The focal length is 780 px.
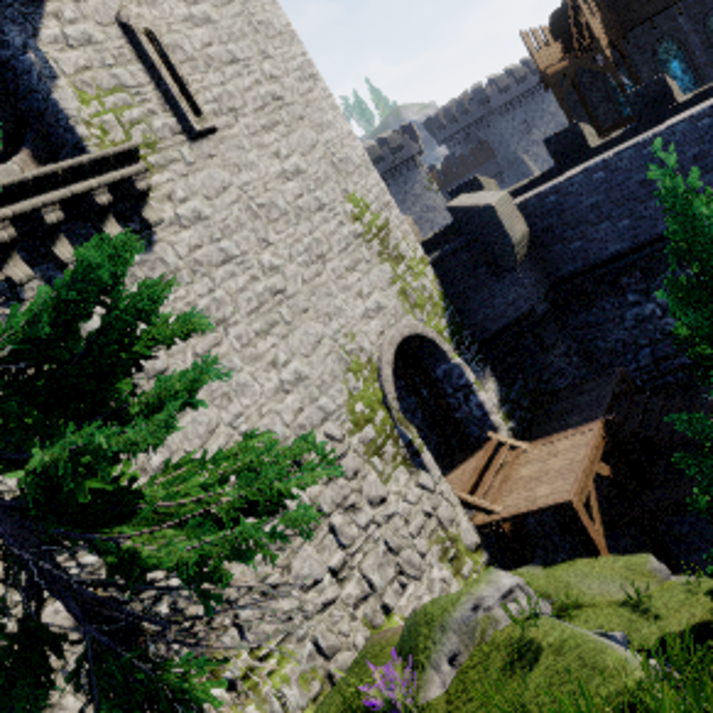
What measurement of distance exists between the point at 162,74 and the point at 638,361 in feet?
50.9

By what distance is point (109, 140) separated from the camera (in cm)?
1354

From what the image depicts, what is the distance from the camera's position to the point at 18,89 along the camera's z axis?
1297 centimetres

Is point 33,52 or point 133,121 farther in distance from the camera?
point 133,121

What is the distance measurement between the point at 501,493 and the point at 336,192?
783cm

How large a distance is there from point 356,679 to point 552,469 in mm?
8706

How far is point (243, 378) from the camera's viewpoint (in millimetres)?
14085

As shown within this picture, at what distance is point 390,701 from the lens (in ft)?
29.6

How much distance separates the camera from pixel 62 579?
684 centimetres

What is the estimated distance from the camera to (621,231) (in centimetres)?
2087

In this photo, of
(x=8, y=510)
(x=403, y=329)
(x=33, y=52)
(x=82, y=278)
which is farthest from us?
(x=403, y=329)

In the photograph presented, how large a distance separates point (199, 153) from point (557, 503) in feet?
32.5

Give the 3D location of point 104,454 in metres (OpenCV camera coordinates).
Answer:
(-1.72, 0.65, 5.70)

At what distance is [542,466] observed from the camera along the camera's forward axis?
58.5ft

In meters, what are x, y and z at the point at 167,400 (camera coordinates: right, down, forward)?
(-1.38, 0.30, 6.09)

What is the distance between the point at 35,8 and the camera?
1327cm

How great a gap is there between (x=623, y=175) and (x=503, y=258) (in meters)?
3.95

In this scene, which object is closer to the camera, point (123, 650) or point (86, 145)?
point (123, 650)

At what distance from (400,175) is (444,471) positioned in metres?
56.5

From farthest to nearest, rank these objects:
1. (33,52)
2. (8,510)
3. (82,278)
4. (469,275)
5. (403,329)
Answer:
(469,275), (403,329), (33,52), (8,510), (82,278)

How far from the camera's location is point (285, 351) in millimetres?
15093

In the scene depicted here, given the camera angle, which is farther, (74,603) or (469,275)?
(469,275)

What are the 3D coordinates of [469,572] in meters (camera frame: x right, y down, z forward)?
(2.33, 4.26, 16.03)
